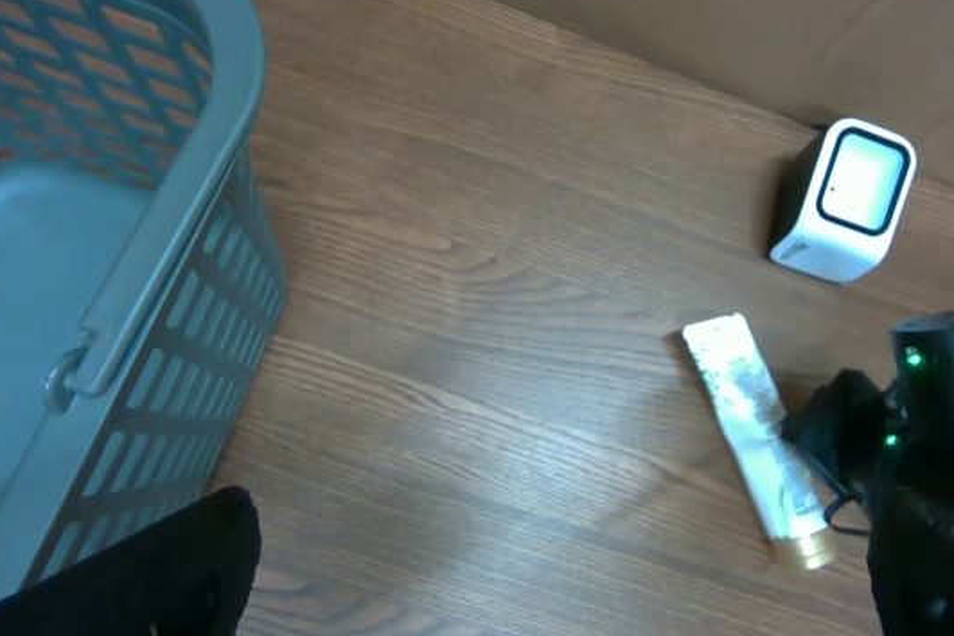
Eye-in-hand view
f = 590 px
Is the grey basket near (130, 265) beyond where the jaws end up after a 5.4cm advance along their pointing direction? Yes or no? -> yes
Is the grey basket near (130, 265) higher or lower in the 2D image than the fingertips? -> higher
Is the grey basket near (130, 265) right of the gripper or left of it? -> left
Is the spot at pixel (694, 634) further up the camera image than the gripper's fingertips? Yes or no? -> no
